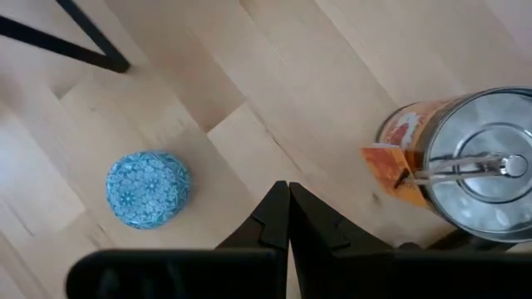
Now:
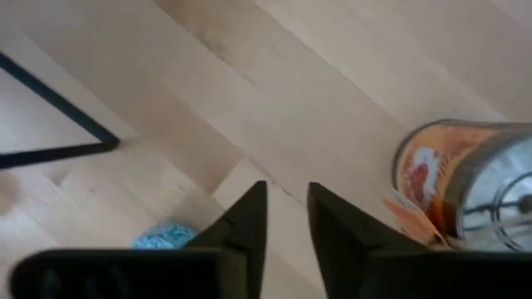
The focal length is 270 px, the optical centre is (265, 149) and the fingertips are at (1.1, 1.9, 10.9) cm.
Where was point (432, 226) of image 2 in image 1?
[403, 164]
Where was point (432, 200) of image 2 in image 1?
[407, 147]
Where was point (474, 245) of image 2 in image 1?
[434, 172]
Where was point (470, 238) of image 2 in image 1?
[433, 167]
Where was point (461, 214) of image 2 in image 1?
[428, 155]
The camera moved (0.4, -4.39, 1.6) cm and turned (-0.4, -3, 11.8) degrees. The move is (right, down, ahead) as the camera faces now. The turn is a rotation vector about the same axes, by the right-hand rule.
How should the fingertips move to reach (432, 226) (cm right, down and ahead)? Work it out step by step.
Same point in image 1: (403, 164)
Lens distortion: small
With the camera's turn undone = (403, 164) rotated by (0.4, 3, -11.8) degrees = (421, 132)
Parallax in y = 132 − 226 = -94 px
Pixels from centre = 132 − 149 = -17 px
Depth = (focal length × move down − pixels from centre × move ahead) ÷ parallax = (270 × (-4.39) − (-17) × 1.6) ÷ (-94) = (-1185.3 − (-27.2)) ÷ (-94) = -1158.1 ÷ (-94) = 12.3 cm
Right of the camera = (x − centre x) × depth ÷ focal length = (432 − 265) × 12.3 ÷ 270 = 7.6 cm
Down from the camera = (y − centre y) × depth ÷ focal length = (226 − 149) × 12.3 ÷ 270 = 3.5 cm
Offset = (right, down, depth) − fingertips = (7.6, 3.5, 12.3) − (1.1, 1.9, 10.9) = (6.5, 1.6, 1.4) cm
Would closing now pinch that exact spot? no
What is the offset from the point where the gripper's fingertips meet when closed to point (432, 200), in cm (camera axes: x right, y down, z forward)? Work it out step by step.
Same point in image 1: (407, 147)
Lens distortion: small
With the camera's turn undone = (407, 147) rotated by (0.4, 3, -11.8) degrees = (422, 114)
Parallax in y = 114 − 200 = -86 px
Pixels from centre = 114 − 149 = -35 px
Depth = (focal length × move down − pixels from centre × move ahead) ÷ parallax = (270 × (-4.39) − (-35) × 1.6) ÷ (-86) = (-1185.3 − (-56)) ÷ (-86) = -1129.3 ÷ (-86) = 13.1 cm
Right of the camera = (x − centre x) × depth ÷ focal length = (432 − 265) × 13.1 ÷ 270 = 8.1 cm
Down from the camera = (y − centre y) × depth ÷ focal length = (200 − 149) × 13.1 ÷ 270 = 2.5 cm
Offset = (right, down, depth) − fingertips = (8.1, 2.5, 13.1) − (1.1, 1.9, 10.9) = (7.0, 0.6, 2.2) cm
Would closing now pinch that exact spot? no
